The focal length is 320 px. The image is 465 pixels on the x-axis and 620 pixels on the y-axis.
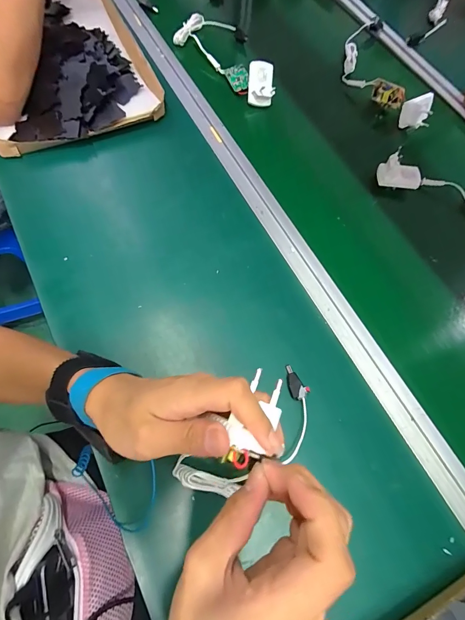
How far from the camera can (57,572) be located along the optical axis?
1.026ft

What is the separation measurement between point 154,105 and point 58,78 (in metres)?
0.15

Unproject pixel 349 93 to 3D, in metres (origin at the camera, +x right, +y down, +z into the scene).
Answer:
(0.216, -0.402, 0.588)

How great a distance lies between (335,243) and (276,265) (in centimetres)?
21.6

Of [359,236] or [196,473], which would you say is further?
[359,236]

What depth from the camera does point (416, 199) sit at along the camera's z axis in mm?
493

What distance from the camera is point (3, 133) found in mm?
472

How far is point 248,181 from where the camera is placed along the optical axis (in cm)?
46.8

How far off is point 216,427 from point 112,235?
0.34 m

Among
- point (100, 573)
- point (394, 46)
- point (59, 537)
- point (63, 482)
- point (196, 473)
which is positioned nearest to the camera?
point (196, 473)

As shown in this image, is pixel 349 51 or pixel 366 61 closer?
pixel 349 51

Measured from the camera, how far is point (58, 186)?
1.484 feet

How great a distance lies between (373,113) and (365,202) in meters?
0.20

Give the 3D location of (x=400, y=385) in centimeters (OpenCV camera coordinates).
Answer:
(19.8, 8.9, 37.2)

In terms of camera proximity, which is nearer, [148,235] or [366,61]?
[148,235]

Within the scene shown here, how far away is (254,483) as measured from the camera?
0.17 metres

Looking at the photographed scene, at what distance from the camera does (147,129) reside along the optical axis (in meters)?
0.49

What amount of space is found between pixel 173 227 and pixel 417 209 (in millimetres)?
381

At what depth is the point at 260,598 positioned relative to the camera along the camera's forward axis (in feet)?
0.43

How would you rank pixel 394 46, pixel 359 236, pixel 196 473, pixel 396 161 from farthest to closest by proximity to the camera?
1. pixel 394 46
2. pixel 359 236
3. pixel 396 161
4. pixel 196 473

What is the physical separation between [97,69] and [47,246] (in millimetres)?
296

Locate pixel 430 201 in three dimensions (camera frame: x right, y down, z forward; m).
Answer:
(0.308, -0.169, 0.493)

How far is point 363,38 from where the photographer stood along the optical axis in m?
0.66
